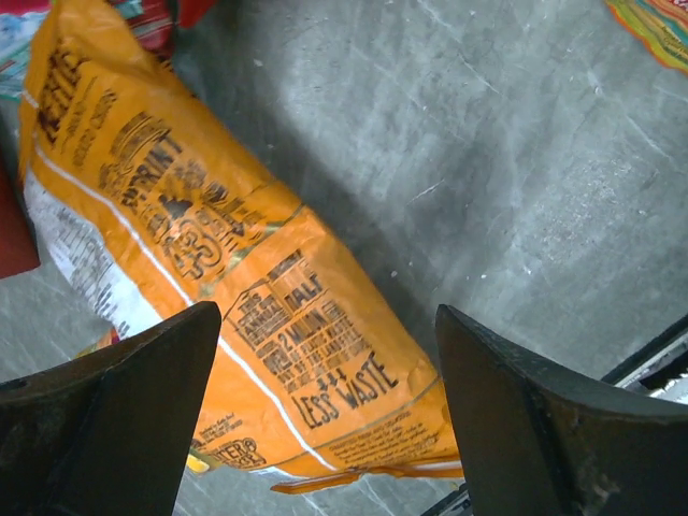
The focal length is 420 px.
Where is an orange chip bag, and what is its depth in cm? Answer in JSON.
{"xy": [215, 280], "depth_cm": 20.9}
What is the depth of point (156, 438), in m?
0.10
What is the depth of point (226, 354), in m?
0.22
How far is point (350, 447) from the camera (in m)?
0.21
